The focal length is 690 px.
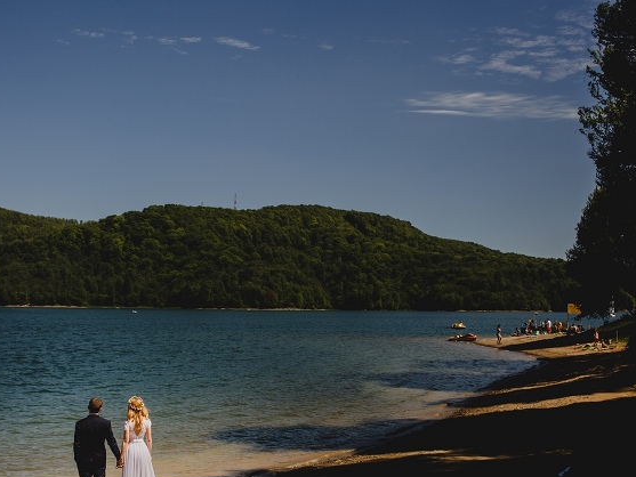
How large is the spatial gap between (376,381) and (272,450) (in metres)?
21.3

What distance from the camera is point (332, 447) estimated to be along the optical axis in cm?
2187

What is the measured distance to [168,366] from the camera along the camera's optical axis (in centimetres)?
5425

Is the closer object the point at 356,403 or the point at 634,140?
the point at 634,140

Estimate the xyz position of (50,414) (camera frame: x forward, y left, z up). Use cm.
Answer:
(2971, 1166, -770)

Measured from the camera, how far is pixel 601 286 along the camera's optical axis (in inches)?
2429

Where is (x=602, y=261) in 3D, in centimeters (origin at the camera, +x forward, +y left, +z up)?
(5574, -2264, -188)

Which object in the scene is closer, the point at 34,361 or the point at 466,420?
the point at 466,420

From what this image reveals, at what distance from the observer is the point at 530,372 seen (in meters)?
44.1

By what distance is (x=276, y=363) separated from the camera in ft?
185

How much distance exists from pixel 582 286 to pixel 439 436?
52439mm

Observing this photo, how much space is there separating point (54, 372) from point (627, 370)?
37833 millimetres

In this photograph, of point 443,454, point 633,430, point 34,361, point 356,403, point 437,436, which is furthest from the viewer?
point 34,361

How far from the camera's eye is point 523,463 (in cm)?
1491

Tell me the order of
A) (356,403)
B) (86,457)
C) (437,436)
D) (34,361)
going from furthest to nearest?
1. (34,361)
2. (356,403)
3. (437,436)
4. (86,457)

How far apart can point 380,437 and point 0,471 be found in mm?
11849

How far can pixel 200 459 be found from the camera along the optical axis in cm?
2034

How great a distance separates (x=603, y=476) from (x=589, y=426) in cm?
729

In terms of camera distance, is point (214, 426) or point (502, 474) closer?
point (502, 474)

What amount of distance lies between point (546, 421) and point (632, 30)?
16.6m

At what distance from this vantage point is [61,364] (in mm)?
56119

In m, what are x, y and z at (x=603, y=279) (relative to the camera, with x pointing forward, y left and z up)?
(57.64, -23.51, -3.36)

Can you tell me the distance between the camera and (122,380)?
146ft
